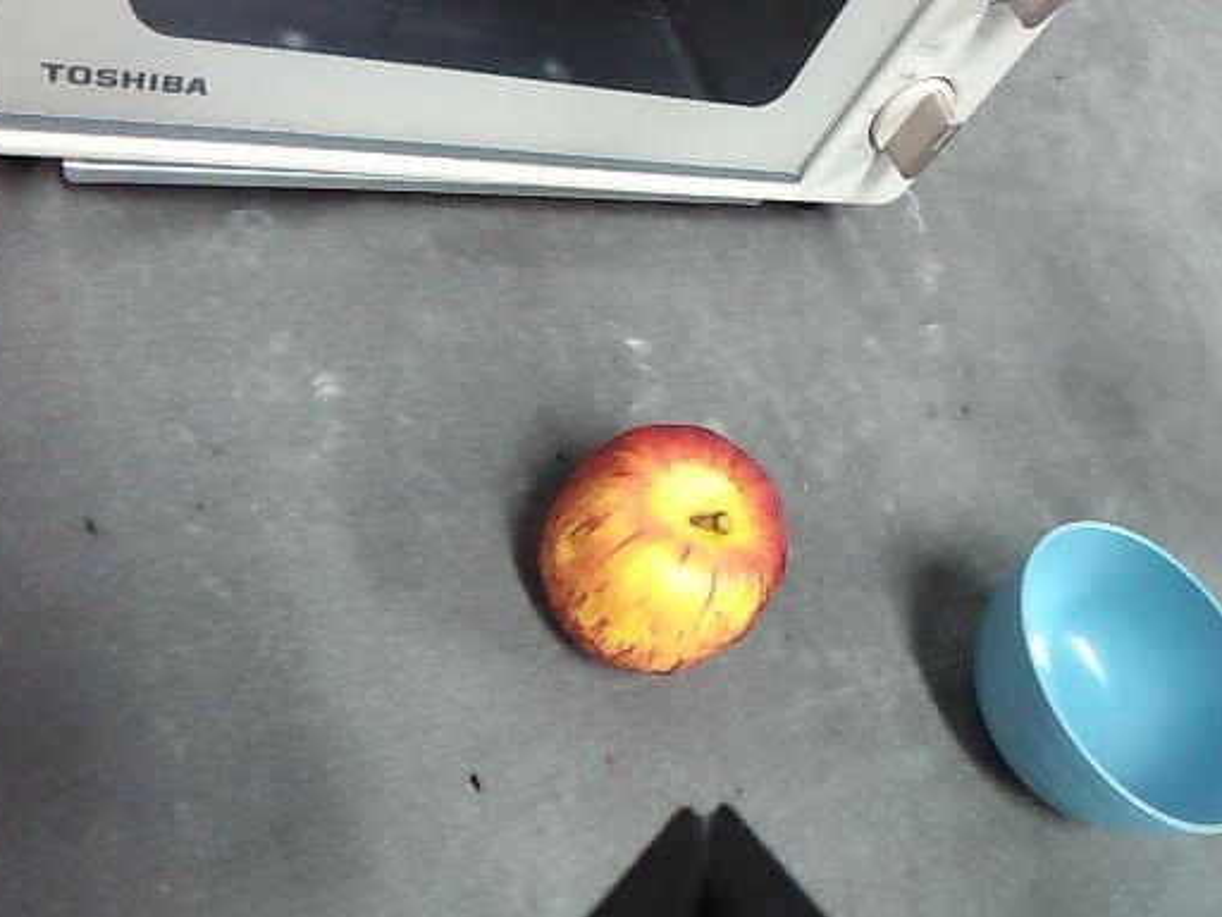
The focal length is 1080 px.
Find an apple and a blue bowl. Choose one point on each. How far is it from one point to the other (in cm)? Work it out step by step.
Apple: at (667, 531), depth ≈ 30.7 cm
Blue bowl: at (1122, 698), depth ≈ 45.0 cm
Difference in the image plane ≈ 19.4 cm
Depth difference = 45.0 − 30.7 = 14.3 cm
Total distance = √(difference in the image plane² + depth difference²) = √(19.4² + 14.3²) = 24.1 cm
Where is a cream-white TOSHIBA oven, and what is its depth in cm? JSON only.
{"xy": [819, 101], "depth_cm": 42.6}
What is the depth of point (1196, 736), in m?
0.42
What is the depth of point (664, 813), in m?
0.34
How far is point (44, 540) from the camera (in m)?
0.29
